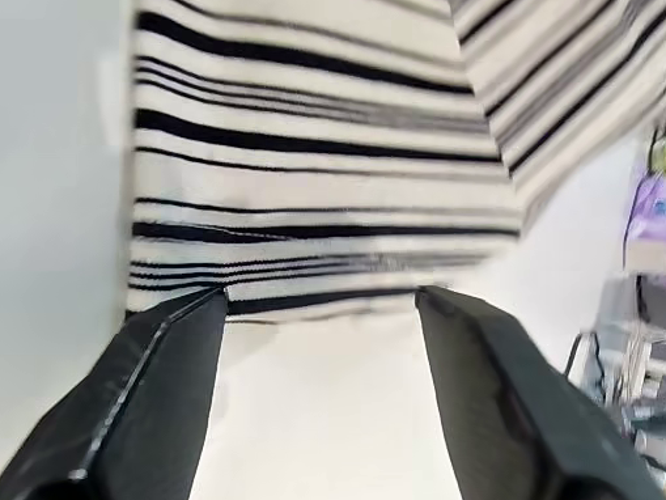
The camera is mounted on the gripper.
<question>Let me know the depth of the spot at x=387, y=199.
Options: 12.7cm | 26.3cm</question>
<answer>12.7cm</answer>
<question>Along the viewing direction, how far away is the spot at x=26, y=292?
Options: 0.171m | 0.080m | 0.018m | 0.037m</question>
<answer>0.080m</answer>
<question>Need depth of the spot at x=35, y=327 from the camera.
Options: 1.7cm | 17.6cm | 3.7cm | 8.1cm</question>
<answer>8.1cm</answer>
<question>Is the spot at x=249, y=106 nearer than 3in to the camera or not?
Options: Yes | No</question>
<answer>No</answer>
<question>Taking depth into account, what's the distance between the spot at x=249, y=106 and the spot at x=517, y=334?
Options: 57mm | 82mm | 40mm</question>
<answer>82mm</answer>
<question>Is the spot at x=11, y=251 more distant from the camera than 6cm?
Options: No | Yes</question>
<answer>Yes</answer>
